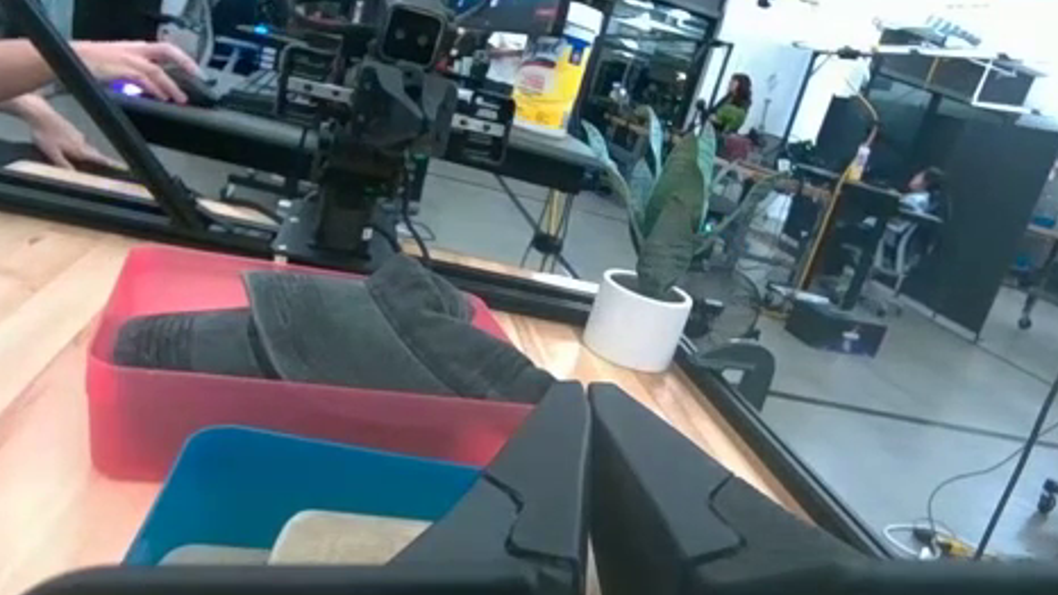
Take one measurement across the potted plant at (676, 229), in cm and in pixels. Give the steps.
Real size ≈ 20.1 cm
Endpoints: (676, 141), (676, 344)
Size in pixels = 344 - 141 = 203 px
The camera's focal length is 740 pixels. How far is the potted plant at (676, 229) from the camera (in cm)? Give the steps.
Distance = focal length * real size / size in pixels = 740 * 20.1 / 203 = 73.3 cm
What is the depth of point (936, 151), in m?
4.245
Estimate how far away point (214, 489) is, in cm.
32.8
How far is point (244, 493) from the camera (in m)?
0.339
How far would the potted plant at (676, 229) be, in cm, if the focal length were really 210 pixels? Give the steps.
Distance = focal length * real size / size in pixels = 210 * 20.1 / 203 = 20.8 cm
